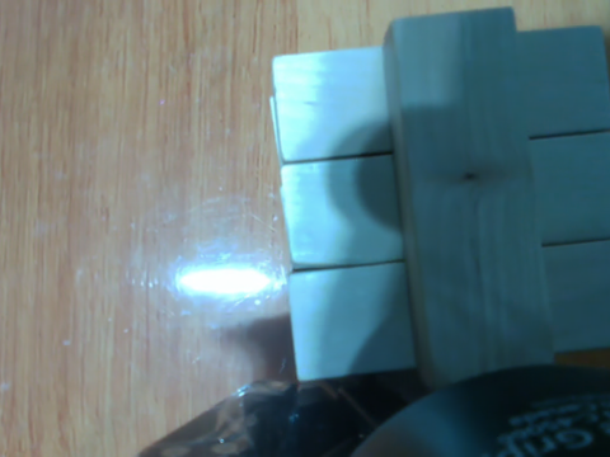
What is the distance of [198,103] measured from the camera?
245 millimetres

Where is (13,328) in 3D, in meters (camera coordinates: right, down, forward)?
(-0.122, 0.042, 0.242)

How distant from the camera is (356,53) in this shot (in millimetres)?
134

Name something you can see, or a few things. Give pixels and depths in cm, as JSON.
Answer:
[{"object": "single crosswise top block", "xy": [467, 191], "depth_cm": 12.0}]

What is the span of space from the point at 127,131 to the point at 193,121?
1.11 inches

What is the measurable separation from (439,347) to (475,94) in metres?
0.053

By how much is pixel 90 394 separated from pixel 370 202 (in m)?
0.170

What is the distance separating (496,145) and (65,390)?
20.5 centimetres

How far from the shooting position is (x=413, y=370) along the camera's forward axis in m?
0.137

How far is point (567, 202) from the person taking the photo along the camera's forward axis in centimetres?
12.9

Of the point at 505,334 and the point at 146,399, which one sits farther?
the point at 146,399

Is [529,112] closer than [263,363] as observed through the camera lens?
Yes

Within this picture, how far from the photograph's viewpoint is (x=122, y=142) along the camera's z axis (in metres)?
0.244

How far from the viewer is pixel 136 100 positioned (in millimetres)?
245

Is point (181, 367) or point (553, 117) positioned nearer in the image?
point (553, 117)

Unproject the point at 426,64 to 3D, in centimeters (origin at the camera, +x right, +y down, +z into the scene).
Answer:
(2.5, -3.4, 12.0)

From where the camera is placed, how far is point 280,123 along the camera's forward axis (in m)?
0.134

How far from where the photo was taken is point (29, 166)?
0.243m
